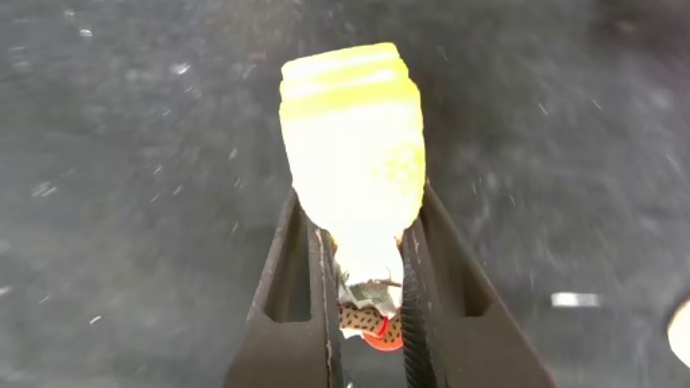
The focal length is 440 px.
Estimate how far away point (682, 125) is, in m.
0.163
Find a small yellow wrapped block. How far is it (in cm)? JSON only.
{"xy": [352, 135], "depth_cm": 8.2}
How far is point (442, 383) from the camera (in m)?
0.065
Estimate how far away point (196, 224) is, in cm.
17.6
